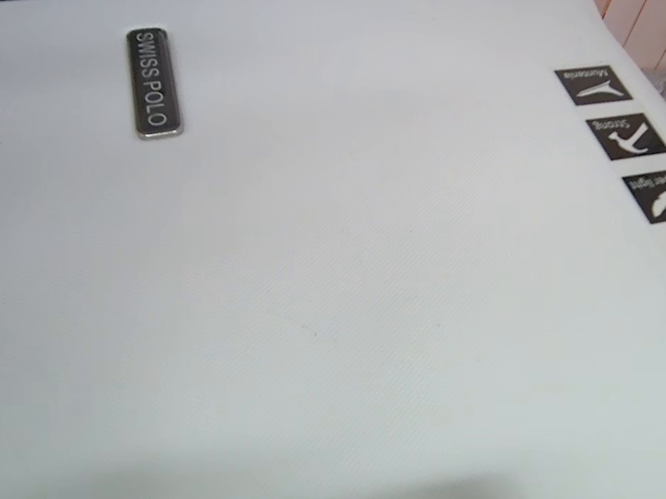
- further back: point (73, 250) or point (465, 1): point (465, 1)
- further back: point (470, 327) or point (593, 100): point (593, 100)
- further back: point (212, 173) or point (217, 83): point (217, 83)
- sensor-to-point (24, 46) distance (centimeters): 19.2
